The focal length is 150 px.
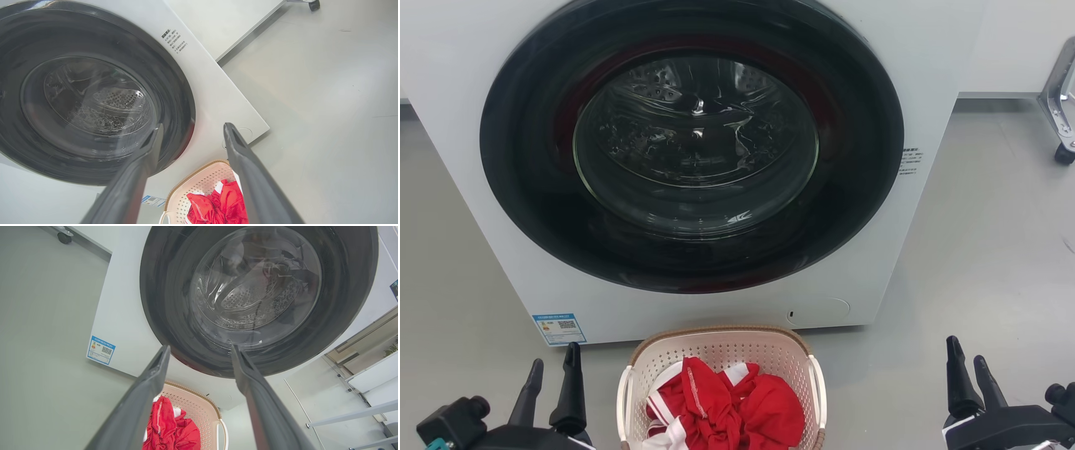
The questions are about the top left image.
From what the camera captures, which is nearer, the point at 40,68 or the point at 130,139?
the point at 40,68

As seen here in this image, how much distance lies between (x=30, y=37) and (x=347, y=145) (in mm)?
734

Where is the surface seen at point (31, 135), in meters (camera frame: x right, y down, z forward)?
(-0.419, 0.025, 0.369)

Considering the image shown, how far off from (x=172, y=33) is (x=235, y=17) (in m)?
0.70

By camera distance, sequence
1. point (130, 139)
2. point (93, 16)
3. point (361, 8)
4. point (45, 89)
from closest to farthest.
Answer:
1. point (93, 16)
2. point (45, 89)
3. point (130, 139)
4. point (361, 8)

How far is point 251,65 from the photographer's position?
2.833 feet

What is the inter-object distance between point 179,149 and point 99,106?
0.815 feet

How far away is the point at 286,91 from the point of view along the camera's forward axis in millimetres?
627

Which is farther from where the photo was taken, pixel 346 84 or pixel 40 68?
pixel 346 84

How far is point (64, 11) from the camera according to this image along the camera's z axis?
236 mm

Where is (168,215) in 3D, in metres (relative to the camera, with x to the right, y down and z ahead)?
(-0.101, 0.298, 0.507)

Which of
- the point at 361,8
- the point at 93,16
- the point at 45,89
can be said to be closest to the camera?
the point at 93,16

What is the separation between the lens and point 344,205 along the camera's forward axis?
34.5 cm

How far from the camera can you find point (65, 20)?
0.24 meters

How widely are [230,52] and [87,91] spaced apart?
0.89m

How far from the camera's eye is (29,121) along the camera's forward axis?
353mm

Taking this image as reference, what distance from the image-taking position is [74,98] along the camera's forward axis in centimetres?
38.0

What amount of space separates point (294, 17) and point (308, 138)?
29.59 inches

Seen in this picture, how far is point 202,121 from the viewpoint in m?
0.45

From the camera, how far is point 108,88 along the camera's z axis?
1.259 ft

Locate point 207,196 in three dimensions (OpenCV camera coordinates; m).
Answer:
(0.026, 0.238, 0.511)

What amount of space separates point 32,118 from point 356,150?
2.665 feet

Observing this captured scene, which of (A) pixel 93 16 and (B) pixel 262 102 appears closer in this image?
(A) pixel 93 16
